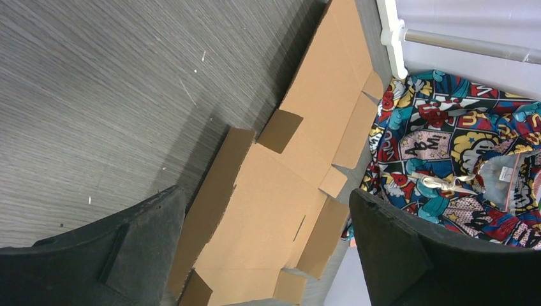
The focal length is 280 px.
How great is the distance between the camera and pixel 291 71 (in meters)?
0.39

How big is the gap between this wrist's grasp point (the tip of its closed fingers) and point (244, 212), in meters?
0.26

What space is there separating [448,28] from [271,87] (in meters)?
0.47

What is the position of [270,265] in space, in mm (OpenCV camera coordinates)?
(0, 208, 516)

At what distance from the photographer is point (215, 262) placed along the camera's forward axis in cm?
37.8

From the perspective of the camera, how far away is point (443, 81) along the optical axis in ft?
2.30

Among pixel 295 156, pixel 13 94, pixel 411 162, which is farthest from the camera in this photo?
pixel 411 162

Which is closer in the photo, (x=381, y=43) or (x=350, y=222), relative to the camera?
(x=381, y=43)

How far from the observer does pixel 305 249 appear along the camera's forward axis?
62.7cm

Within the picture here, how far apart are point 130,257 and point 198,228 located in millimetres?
210

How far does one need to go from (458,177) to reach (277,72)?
0.59m

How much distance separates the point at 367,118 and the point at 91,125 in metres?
0.52

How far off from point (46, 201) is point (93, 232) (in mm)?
169

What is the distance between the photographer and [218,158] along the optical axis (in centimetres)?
31.7

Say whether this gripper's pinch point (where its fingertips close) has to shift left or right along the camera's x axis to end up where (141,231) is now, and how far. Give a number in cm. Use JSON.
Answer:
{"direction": "left", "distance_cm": 4.3}

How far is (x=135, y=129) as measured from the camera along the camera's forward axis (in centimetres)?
24.1

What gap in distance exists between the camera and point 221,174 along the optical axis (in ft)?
1.01

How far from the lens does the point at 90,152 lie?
217 mm

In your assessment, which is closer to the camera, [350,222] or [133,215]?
[133,215]

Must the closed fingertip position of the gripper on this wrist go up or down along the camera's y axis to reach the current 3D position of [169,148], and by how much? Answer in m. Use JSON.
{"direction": "up", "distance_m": 0.024}

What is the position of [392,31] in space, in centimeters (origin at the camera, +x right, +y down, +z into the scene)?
(26.2, -26.4, 58.5)

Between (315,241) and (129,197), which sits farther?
(315,241)

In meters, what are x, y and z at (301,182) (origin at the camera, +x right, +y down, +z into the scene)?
(0.058, 0.050, 0.514)

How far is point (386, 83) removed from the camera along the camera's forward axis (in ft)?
2.41

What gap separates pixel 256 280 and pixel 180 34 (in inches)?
16.52

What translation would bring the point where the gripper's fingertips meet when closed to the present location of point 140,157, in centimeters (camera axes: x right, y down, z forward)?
(-11.6, -1.5, 10.2)

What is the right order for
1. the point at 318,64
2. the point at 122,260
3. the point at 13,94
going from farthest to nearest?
the point at 318,64, the point at 13,94, the point at 122,260
